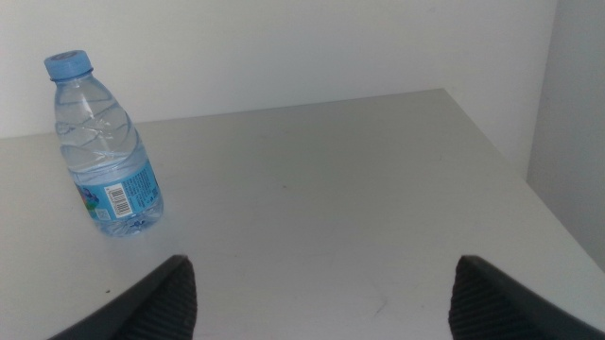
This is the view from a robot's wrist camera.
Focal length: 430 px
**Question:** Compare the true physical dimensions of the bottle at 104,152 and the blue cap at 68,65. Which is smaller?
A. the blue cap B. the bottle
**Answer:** A

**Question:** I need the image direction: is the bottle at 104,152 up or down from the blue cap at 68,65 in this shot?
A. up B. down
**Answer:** B

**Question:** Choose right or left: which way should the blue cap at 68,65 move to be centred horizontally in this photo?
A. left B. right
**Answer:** B

